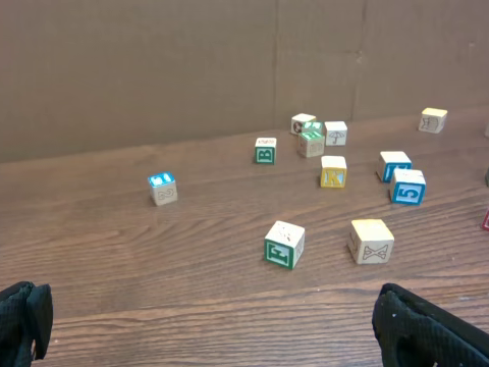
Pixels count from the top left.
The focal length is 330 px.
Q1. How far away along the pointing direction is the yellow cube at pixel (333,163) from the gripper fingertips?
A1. ~32.5 centimetres

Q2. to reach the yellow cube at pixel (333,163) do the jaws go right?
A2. yes

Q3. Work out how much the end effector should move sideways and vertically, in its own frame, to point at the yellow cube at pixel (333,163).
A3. right 17.2 centimetres, then down 9.1 centimetres

